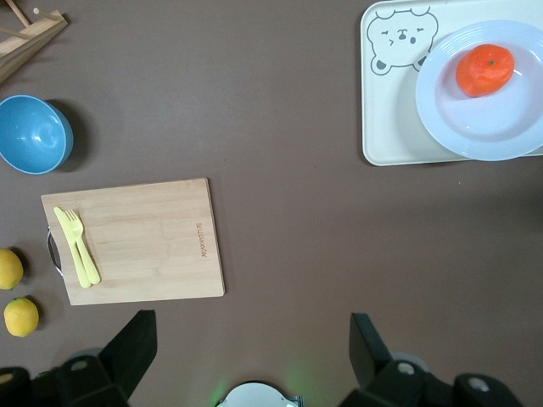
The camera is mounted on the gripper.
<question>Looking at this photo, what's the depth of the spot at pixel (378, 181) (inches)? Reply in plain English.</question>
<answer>Looks like 23.7 in.</answer>
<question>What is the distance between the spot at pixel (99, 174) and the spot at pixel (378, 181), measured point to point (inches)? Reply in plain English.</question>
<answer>Straight line: 20.8 in.</answer>
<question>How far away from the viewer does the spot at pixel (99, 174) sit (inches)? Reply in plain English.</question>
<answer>That's 24.7 in.</answer>
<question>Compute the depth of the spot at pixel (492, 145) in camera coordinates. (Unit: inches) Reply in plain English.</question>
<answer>It's roughly 22.5 in from the lens.</answer>
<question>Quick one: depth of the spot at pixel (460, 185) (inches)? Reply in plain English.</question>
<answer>Depth: 23.4 in.</answer>
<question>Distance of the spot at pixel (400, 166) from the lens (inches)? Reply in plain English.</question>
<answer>Depth: 23.4 in.</answer>
